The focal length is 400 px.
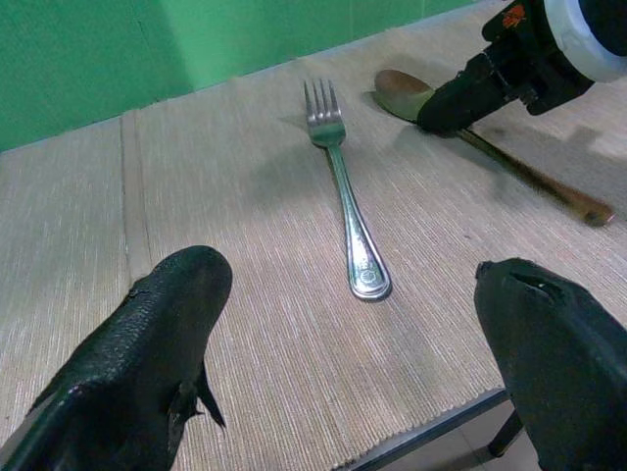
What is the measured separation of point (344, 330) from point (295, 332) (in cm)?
2.4

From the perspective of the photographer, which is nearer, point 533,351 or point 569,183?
point 533,351

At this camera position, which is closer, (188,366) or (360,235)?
(188,366)

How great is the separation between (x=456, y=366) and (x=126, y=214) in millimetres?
221

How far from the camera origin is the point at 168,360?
0.07 m

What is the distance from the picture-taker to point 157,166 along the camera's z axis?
295 millimetres

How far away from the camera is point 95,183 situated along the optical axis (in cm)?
29.3

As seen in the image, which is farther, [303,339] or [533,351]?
[303,339]

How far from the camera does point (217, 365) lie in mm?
188

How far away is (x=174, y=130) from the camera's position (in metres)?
0.32

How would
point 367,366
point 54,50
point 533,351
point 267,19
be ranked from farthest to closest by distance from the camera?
point 267,19 → point 54,50 → point 367,366 → point 533,351

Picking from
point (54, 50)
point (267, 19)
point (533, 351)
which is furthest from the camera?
point (267, 19)

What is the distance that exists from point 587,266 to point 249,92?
276 millimetres

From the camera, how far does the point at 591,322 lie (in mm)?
67

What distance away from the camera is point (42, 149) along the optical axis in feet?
1.08

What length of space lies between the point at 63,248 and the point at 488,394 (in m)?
0.26

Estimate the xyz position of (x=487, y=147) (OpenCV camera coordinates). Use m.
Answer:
(0.109, -0.055, 0.252)

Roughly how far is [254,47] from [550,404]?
358 mm

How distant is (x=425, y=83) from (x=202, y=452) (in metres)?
0.28

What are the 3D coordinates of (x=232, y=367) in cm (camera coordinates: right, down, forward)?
(-3.9, 6.2, 18.7)

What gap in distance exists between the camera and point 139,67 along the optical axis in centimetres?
33.1

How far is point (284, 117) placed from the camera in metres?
0.31

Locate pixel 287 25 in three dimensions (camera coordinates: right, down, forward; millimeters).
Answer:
(-24, -185, 352)
